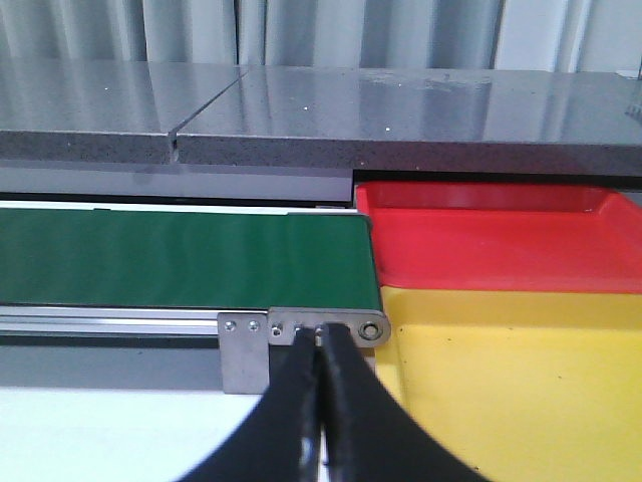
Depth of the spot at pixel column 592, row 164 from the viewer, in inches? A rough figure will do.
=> Roughly 23 in from the viewpoint.
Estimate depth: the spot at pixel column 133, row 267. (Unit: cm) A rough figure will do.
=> Looks like 37 cm.
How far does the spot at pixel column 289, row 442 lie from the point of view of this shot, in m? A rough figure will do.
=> Estimated at 0.07 m.
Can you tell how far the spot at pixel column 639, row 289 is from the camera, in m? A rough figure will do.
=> 0.41 m.
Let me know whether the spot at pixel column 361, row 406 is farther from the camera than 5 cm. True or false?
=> True
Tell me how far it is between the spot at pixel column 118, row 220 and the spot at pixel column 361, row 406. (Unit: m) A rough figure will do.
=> Approximately 0.41 m.
